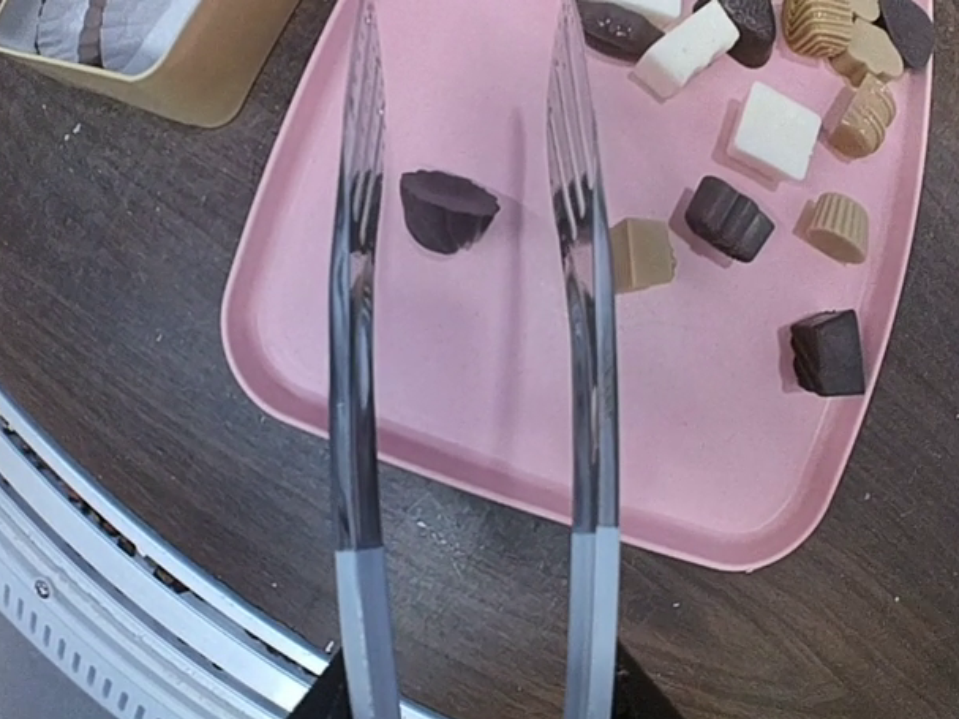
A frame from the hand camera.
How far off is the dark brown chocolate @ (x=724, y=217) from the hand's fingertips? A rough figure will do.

About 0.13 metres.

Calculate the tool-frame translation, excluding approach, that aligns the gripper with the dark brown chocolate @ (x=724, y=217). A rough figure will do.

The in-plane displacement from the gripper axis to the dark brown chocolate @ (x=724, y=217) amounts to 0.07 metres right and 0.07 metres up.

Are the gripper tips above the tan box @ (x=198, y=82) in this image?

No.

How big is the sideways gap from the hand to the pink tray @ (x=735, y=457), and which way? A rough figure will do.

It comes to 0.09 metres right.

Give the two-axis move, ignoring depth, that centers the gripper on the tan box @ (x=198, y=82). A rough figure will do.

Move the gripper 0.09 metres left and 0.12 metres up.

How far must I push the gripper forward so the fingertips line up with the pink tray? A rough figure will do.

It's 0.08 metres.

